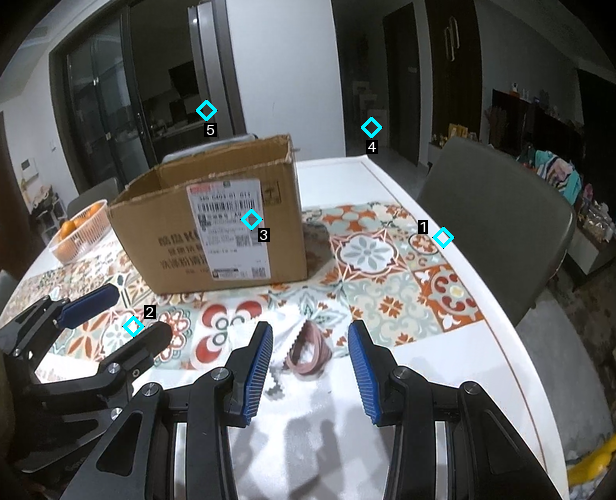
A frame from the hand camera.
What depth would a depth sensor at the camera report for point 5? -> 55.0 in
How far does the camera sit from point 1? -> 13.0 in
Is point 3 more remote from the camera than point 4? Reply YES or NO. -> NO
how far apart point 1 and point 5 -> 67.1 in
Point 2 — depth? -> 10.3 in
